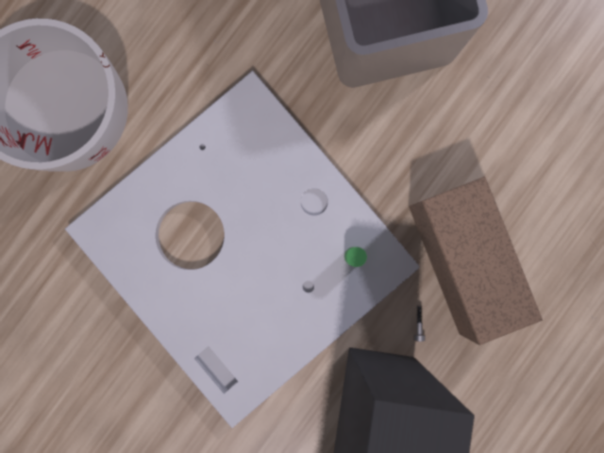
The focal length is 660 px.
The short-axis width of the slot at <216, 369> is 12mm.
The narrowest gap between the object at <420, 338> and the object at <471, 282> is 15mm.
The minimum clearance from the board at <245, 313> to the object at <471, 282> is 8mm.
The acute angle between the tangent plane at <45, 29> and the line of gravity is 5 deg.
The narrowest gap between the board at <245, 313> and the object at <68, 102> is 20mm.
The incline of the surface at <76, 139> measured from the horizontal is 0 deg.
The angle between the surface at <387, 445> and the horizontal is 0 deg.
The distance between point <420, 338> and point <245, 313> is 111mm.
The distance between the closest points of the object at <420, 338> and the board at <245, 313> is 18mm.
